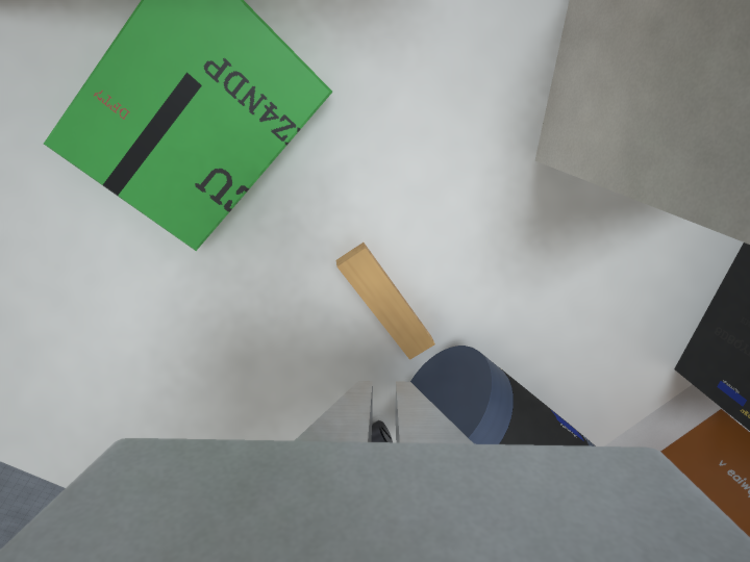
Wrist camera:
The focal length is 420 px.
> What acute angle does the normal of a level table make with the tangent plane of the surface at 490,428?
63 deg
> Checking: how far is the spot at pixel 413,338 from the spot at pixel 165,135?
13.1 cm
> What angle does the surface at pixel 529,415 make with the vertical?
31 deg
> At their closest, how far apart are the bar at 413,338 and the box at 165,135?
4.7 cm
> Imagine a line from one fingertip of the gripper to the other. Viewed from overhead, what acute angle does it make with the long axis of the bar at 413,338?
57 deg
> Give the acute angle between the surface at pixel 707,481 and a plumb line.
0 deg
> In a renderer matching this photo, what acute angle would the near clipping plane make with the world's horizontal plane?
27 deg
